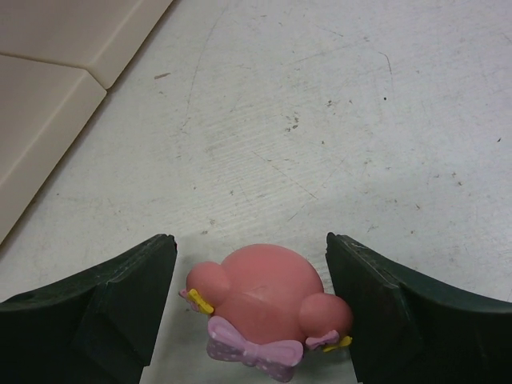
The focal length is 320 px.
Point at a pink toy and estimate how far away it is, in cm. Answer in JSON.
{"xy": [266, 303], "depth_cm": 10.3}
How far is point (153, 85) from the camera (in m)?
0.230
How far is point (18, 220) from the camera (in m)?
0.201
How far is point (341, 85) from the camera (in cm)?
19.2
